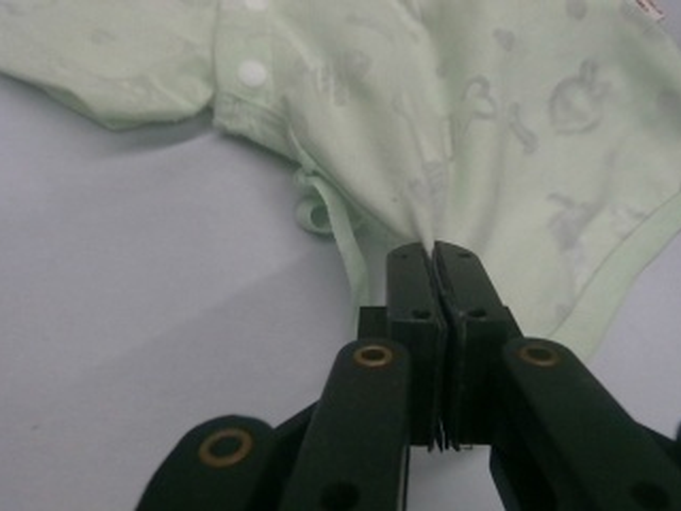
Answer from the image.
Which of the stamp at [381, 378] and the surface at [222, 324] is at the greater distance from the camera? I don't see a stamp.
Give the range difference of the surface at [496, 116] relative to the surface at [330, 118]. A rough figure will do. 1 inch.
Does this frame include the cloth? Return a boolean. True
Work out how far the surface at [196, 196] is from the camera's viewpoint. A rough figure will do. 6 inches.
